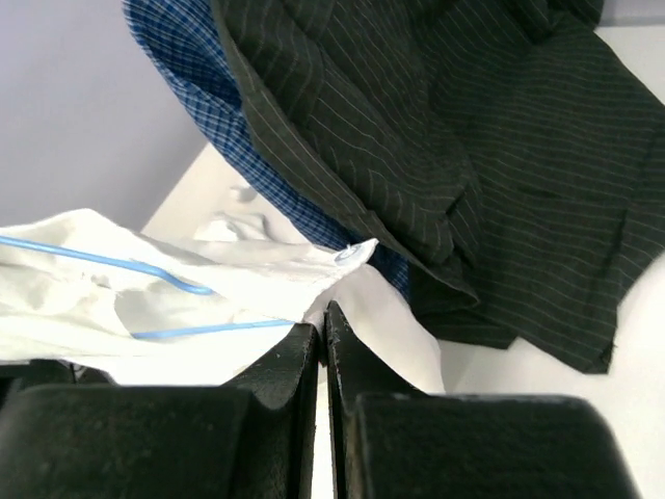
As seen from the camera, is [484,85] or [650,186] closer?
[650,186]

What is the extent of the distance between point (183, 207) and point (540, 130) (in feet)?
1.852

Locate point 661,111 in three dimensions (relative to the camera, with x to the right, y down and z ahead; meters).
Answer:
(0.327, -0.140, 0.400)

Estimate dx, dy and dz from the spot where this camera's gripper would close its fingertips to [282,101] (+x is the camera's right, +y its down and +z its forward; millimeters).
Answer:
(-25, -108, 87)

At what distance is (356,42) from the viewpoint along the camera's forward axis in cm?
29.7

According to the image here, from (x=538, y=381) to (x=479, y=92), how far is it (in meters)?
0.331

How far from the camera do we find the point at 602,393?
32.5 cm

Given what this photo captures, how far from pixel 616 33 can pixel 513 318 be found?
0.391m

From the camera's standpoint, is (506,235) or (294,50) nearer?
(294,50)

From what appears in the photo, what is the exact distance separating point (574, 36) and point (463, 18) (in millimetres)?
138

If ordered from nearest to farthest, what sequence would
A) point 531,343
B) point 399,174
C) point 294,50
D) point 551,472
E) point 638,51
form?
point 551,472, point 294,50, point 399,174, point 531,343, point 638,51

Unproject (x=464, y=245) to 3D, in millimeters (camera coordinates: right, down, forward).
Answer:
(122, -7, 376)

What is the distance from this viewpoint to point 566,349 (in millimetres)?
346

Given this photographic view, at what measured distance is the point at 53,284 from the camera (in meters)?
0.223

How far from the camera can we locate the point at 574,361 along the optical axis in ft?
1.117

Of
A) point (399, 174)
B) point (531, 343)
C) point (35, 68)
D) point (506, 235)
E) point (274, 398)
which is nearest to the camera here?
point (274, 398)

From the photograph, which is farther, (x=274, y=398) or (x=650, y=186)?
(x=650, y=186)

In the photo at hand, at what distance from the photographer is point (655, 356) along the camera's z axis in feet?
1.054

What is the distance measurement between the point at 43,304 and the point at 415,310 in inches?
11.85

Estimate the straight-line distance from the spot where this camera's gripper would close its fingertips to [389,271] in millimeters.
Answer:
295

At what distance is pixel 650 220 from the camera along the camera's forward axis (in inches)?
13.68

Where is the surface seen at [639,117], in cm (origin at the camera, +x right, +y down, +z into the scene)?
(31.0, -13.6, 40.6)

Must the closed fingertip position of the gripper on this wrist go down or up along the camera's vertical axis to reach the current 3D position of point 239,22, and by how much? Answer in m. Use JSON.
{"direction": "up", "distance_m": 0.140}

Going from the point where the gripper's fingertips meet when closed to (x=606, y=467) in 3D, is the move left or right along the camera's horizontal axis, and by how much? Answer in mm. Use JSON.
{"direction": "right", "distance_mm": 24}

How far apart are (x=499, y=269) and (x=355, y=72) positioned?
0.229m

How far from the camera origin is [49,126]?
0.647 meters

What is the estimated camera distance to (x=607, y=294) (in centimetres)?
34.4
